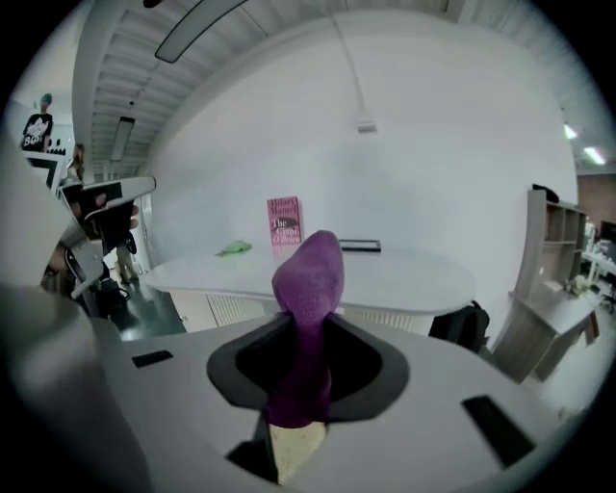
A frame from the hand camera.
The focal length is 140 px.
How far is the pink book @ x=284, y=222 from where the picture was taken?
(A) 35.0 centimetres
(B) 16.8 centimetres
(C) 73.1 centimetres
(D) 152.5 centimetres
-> C
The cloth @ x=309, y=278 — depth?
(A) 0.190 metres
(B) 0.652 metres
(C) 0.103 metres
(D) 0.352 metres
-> C
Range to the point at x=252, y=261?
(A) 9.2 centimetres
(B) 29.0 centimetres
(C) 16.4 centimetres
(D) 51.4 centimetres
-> D
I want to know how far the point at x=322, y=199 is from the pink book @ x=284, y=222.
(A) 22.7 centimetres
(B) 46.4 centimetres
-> A
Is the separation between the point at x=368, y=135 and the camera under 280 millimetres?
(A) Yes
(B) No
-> B
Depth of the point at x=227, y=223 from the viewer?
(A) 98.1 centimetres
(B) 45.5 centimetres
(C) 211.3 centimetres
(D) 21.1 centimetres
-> A
